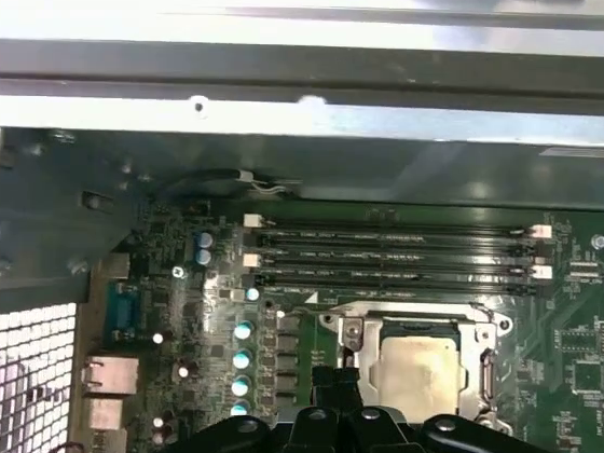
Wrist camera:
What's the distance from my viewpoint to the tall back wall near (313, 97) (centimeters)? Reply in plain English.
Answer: In camera coordinates, the tall back wall near (313, 97) has a depth of 9 centimeters.
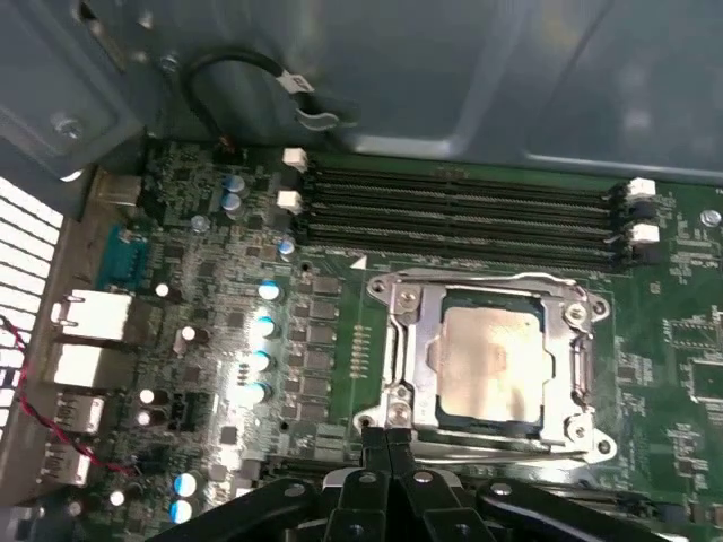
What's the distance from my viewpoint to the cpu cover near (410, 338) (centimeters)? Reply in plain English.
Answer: In camera coordinates, the cpu cover near (410, 338) has a depth of 18 centimeters.
